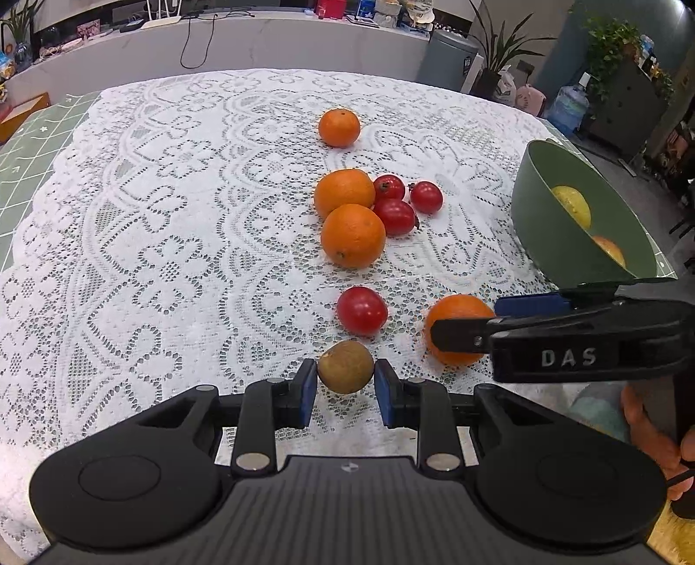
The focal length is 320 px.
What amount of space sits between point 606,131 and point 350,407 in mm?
3281

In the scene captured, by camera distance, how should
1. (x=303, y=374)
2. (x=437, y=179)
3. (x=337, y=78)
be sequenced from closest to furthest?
(x=303, y=374)
(x=437, y=179)
(x=337, y=78)

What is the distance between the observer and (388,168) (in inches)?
12.64

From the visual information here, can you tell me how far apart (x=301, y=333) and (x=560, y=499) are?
0.177 m

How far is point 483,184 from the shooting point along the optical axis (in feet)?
1.146

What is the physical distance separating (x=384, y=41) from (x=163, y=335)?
1776 millimetres

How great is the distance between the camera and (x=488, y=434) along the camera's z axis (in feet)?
0.255

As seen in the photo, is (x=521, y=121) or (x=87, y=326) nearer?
(x=87, y=326)

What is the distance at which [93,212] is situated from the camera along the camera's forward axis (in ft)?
0.708

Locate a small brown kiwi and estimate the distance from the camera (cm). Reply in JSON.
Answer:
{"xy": [345, 366], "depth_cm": 14.3}

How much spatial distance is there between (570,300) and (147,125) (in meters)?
0.452

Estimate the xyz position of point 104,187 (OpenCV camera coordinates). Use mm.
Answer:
(-236, -99, 233)

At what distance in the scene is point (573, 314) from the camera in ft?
0.364

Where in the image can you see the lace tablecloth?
(174, 217)

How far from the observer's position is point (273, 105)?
357 mm

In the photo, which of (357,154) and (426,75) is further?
(426,75)

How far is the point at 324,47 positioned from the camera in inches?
50.97

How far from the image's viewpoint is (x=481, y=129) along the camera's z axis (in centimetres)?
44.9

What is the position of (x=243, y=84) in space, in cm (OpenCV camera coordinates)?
(-15.3, -29.7, 38.3)
